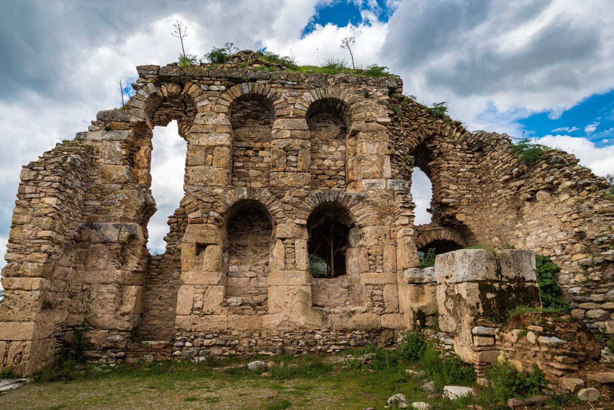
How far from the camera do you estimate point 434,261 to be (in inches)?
367

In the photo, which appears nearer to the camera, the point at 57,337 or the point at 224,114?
the point at 57,337

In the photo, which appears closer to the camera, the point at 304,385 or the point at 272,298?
the point at 304,385

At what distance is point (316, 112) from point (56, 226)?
23.3ft

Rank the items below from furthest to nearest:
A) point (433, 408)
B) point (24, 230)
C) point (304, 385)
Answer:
point (24, 230) → point (304, 385) → point (433, 408)

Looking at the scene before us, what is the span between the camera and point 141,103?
32.4 feet

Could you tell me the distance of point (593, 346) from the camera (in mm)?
4614

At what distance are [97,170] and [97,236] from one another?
68.9 inches

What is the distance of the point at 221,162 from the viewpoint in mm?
9425

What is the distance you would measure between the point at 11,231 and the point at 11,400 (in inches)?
138

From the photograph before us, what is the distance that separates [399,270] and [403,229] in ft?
3.39

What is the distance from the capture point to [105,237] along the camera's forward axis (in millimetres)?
8815

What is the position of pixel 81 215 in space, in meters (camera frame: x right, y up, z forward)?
(-5.51, -0.26, 8.91)

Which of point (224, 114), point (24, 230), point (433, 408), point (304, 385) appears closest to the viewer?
point (433, 408)

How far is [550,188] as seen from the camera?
900 cm

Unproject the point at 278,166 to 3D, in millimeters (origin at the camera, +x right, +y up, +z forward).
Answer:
(-752, 1004, 9511)

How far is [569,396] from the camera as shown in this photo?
414 centimetres

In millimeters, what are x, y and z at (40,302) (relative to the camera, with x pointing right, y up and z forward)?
(-5368, -1969, 7335)

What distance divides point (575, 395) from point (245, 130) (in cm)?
897

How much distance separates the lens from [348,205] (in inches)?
369

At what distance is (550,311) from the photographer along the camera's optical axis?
4.99 metres

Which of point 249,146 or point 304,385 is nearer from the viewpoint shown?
point 304,385

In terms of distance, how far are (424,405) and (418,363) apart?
2.53 meters
